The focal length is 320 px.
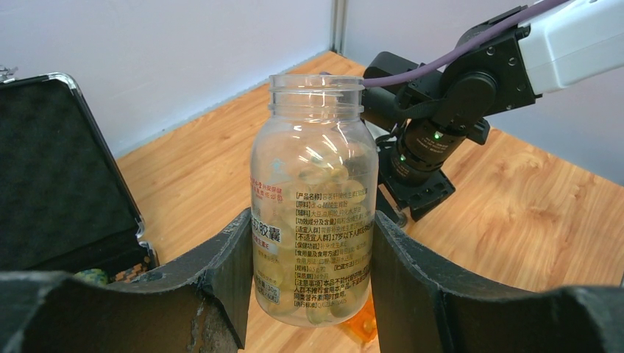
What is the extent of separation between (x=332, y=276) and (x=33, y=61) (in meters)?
0.54

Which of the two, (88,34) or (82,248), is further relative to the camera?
(88,34)

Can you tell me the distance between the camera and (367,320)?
14.49 inches

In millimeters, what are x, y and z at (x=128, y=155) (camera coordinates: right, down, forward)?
(-336, -42, 560)

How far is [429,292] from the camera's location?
7.2 centimetres

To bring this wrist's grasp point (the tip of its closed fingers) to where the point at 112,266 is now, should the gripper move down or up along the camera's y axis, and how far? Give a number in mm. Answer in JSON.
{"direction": "down", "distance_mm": 89}

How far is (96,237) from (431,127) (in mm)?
418

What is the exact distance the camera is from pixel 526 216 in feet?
1.62

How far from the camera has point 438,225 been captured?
0.48 meters

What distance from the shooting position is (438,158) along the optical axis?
328mm

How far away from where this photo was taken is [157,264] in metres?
0.40

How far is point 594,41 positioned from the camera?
0.21 m

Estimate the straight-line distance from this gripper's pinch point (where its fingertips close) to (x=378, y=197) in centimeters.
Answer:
26.3

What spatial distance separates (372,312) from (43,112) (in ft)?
1.40

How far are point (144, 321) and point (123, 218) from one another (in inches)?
16.47

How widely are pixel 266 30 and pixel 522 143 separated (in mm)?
573

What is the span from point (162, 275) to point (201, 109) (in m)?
0.65

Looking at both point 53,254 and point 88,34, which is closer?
point 53,254

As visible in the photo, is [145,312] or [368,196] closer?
[145,312]

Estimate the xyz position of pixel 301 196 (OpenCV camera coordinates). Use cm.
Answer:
(-0.5, 0.6, 10.6)

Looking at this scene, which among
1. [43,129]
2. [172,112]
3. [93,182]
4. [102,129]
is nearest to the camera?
[43,129]

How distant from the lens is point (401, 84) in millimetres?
295

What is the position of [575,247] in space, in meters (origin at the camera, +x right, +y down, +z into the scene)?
(0.377, 0.099, 0.459)

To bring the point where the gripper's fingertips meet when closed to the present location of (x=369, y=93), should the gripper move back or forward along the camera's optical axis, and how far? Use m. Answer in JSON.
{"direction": "forward", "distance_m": 0.168}

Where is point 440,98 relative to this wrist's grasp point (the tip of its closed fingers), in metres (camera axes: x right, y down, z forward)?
(0.109, -0.088, 0.128)

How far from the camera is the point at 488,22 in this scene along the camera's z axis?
0.892 ft

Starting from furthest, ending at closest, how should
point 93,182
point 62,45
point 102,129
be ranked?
point 102,129, point 62,45, point 93,182
